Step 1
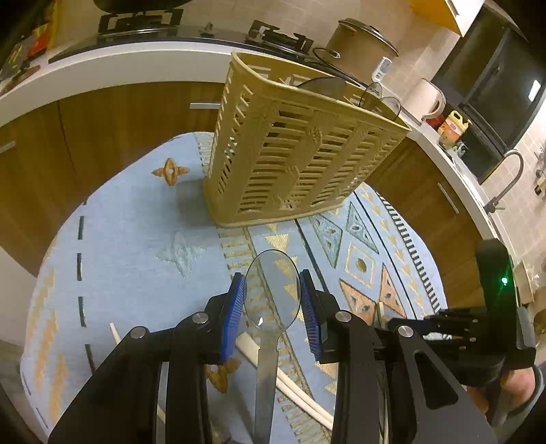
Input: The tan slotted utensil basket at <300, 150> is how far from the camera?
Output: 14.3 cm
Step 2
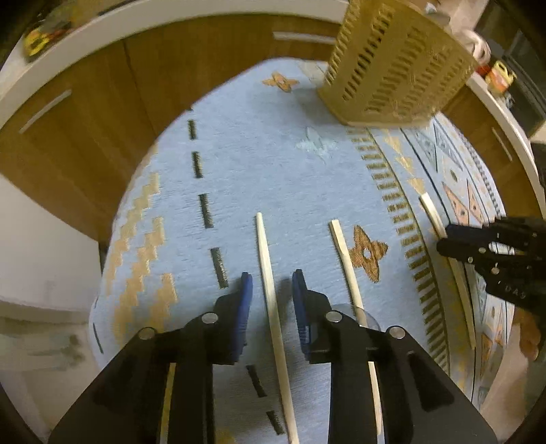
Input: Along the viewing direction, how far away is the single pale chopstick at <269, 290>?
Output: 12.9 cm
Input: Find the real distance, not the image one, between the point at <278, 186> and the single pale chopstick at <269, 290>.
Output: 7.6 cm
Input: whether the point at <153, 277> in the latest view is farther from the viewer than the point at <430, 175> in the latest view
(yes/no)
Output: no
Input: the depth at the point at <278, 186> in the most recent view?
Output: 15.5 cm
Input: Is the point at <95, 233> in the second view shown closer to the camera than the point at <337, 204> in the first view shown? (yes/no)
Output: no
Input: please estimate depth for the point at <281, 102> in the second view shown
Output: 18.8 cm
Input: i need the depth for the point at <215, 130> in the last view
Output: 16.6 cm
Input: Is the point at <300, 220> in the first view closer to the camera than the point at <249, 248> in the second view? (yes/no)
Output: no
